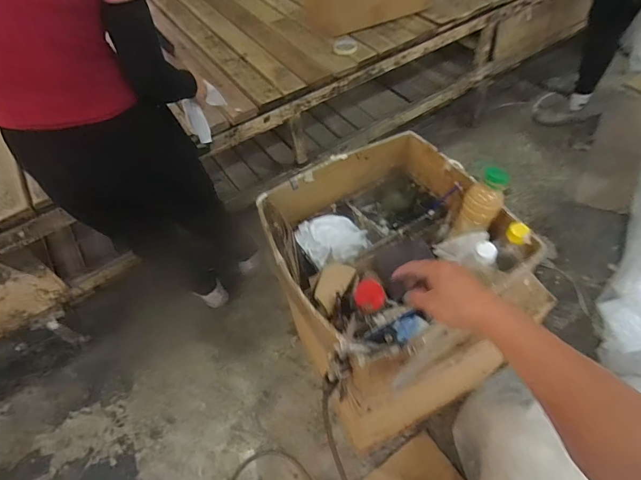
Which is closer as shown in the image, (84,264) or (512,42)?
(84,264)

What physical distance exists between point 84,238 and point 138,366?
525 mm

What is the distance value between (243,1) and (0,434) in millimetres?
1869

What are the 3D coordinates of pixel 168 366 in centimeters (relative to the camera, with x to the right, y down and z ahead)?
(-52.5, 44.0, 137.9)

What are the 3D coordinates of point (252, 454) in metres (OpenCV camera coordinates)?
(-0.205, 0.657, 1.207)

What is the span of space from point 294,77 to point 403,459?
4.167ft

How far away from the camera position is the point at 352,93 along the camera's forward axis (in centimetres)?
180.8

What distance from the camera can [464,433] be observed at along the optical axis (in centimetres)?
107.6

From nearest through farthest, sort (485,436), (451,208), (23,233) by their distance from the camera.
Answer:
1. (451,208)
2. (485,436)
3. (23,233)

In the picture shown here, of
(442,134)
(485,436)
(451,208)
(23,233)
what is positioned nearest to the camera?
(451,208)

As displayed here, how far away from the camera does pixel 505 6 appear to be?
5.127ft

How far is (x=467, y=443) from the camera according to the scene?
1067mm

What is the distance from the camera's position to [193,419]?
1.28 metres

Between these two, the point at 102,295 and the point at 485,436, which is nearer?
the point at 485,436

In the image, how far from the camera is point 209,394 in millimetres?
1318

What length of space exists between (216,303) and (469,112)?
4.877ft

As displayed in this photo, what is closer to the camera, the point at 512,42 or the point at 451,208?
the point at 451,208

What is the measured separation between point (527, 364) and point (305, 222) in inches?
19.45

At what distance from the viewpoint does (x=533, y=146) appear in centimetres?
181.6

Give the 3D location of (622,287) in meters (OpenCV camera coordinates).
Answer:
(0.855, 0.133, 1.080)

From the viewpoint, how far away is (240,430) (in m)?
1.25

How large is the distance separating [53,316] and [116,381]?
0.985 feet

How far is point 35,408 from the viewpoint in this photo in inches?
53.17
